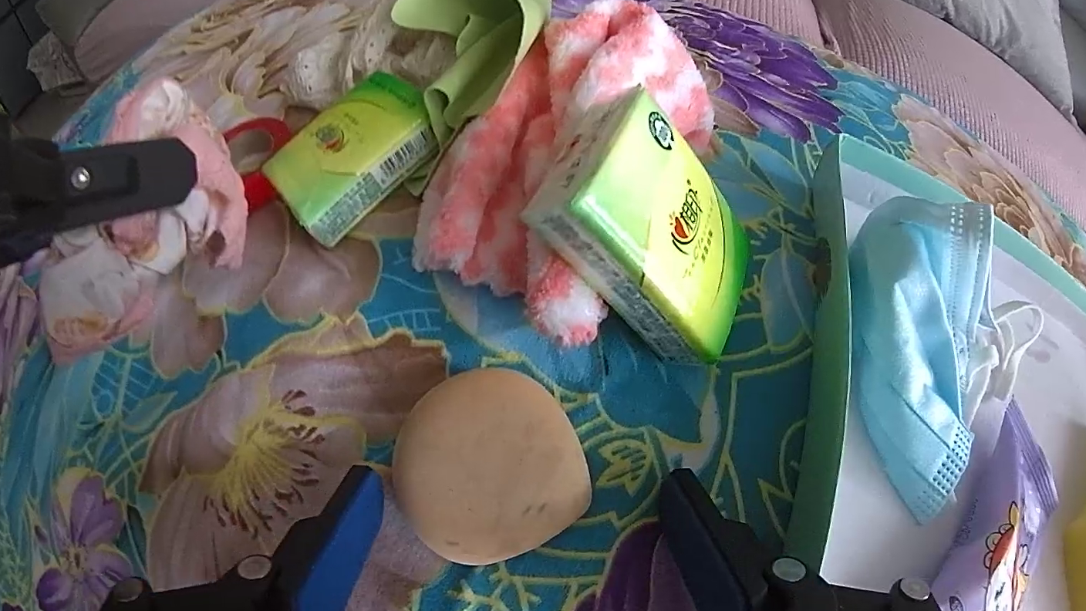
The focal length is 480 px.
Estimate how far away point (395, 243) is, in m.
0.158
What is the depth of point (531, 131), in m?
0.138
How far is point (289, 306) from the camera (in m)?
0.152
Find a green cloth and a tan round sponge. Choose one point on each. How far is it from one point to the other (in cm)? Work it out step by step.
Green cloth: pixel (470, 9), depth ≈ 15.0 cm
Tan round sponge: pixel (494, 473), depth ≈ 10.9 cm
Difference in the image plane ≈ 16.1 cm
Depth difference = 15.0 - 10.9 = 4.1 cm
Total distance = √(difference in the image plane² + depth difference²) = √(16.1² + 4.1²) = 16.6 cm
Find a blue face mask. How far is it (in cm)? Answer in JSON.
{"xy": [908, 310], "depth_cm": 9.9}
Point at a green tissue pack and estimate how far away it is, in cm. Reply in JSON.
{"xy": [353, 157], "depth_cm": 14.8}
